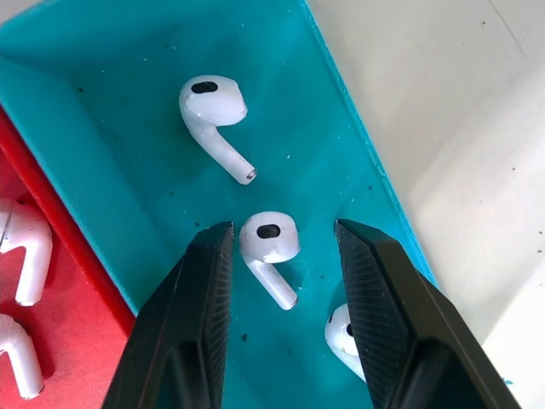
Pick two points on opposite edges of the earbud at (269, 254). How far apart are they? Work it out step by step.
Physical size ≈ 2.7 cm
Endpoints: (269, 211), (269, 294)
Apparent size = 294 − 211 = 83 px
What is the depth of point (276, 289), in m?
0.108
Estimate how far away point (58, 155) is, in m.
0.076
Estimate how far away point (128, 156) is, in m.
0.103
